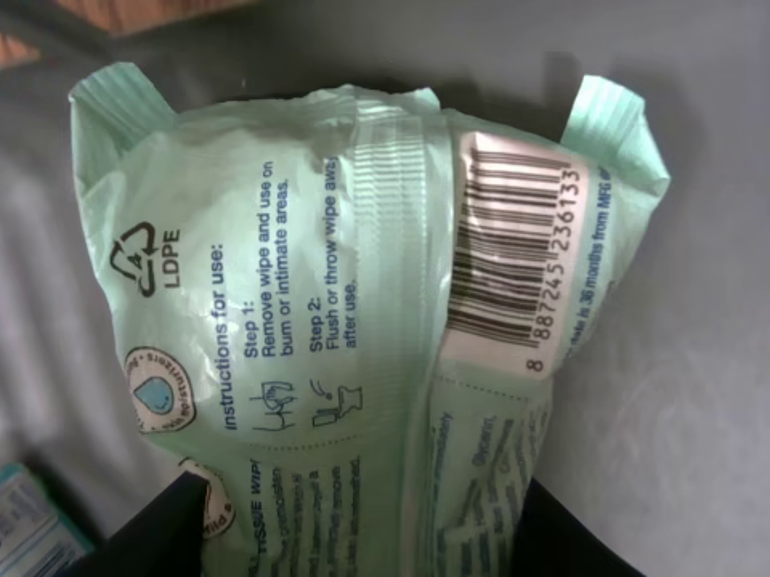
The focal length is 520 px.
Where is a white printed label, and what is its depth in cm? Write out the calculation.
Pixel: (523, 178)
Opposite edges: (495, 368), (527, 143)
Size in pixels = sqrt((527 - 495)^2 + (368 - 143)^2) = 227 px
True size ≈ 2.8 cm
Depth = focal length * true size / size in pixels = 520 * 2.8 / 227 = 6.4 cm
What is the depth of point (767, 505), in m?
0.090
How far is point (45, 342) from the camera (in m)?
0.104
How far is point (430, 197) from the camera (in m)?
0.062
